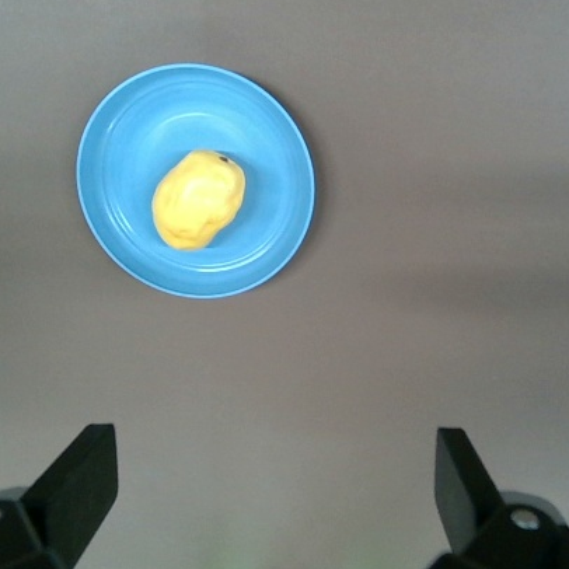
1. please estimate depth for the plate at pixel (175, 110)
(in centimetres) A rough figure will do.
45 cm
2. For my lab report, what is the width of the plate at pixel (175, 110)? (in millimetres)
201 mm
